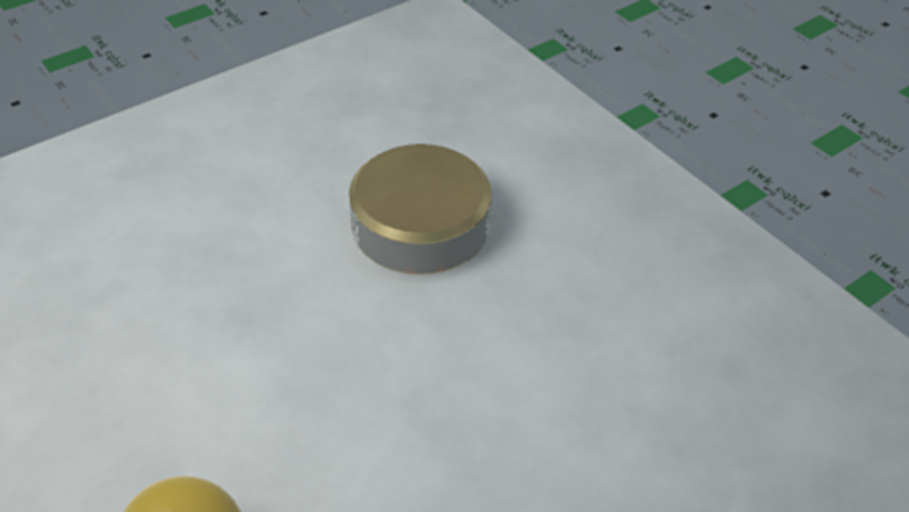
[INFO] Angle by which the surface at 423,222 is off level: 0 degrees
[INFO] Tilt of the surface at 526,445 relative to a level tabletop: 0 degrees
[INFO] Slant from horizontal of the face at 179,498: 16 degrees
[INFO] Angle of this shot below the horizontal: 47 degrees
